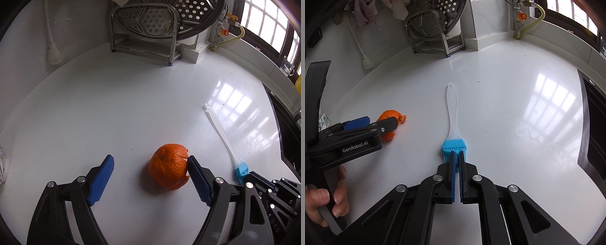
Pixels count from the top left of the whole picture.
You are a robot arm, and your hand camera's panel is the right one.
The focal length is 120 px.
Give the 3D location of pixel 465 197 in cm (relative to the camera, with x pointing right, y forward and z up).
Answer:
(0.6, 6.4, -4.4)

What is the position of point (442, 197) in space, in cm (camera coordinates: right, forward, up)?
(-0.9, 6.5, -4.4)

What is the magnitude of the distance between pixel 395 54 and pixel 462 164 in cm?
47.9

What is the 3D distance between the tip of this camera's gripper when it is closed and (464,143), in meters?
0.021

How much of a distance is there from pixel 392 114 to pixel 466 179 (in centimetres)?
14.3

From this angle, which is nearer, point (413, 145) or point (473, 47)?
point (413, 145)

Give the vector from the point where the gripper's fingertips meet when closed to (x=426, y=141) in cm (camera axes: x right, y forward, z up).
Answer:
(-4.1, 2.3, 1.9)

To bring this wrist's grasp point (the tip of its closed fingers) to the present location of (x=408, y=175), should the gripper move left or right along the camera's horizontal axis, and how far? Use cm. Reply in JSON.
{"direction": "left", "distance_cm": 6.1}

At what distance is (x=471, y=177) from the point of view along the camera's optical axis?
7.7 cm

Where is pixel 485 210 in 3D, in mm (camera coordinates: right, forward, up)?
(16, 49, -43)

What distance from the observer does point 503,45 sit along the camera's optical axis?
0.312m

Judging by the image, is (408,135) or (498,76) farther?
(498,76)

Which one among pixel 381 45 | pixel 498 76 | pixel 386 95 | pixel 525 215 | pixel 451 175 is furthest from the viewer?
pixel 381 45

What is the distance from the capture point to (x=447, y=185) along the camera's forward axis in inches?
2.93

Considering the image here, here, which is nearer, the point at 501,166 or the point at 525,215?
the point at 525,215

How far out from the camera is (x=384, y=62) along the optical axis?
1.087ft

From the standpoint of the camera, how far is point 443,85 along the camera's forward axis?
0.214 meters

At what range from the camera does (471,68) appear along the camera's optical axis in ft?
0.771

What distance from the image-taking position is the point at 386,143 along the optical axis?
16.2 cm

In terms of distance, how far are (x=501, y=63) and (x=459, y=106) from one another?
176 mm

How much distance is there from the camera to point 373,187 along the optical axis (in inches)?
4.83

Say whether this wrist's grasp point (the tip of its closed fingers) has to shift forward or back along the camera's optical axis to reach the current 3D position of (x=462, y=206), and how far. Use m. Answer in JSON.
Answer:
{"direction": "back", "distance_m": 0.028}

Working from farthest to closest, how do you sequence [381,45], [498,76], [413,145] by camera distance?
[381,45], [498,76], [413,145]

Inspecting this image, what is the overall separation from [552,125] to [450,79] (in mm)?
205

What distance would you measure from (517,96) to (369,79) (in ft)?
1.574

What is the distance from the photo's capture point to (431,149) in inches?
5.66

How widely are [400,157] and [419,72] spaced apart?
22.7 cm
